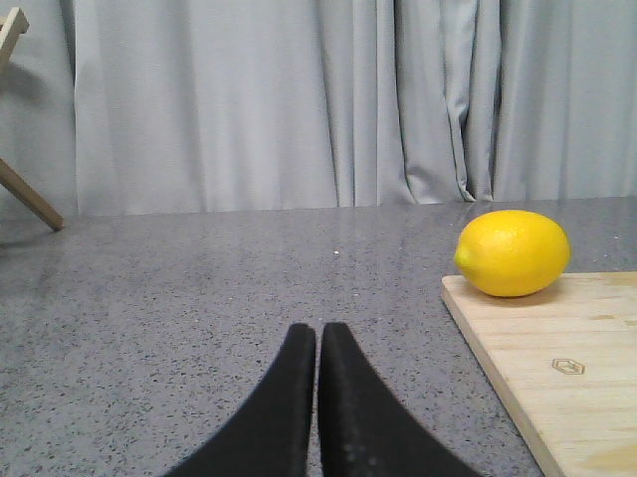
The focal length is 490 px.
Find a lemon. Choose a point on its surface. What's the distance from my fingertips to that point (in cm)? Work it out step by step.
Where the fingertips would meet: pixel (317, 357), depth ≈ 11.6 cm
Lemon: pixel (512, 252), depth ≈ 33.9 cm
Forward = object depth - fingertip depth = 33.9 - 11.6 = 22.3 cm
Right of the fingertips ≈ 13.3 cm
Down from the fingertips ≈ -0.9 cm
Distance = sqrt(forward^2 + right^2 + down^2) = sqrt(22.3^2 + 13.3^2 + (-0.9)^2) = 26.0 cm
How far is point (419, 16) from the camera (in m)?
0.65
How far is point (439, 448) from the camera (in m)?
0.07
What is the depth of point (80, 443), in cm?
26.4
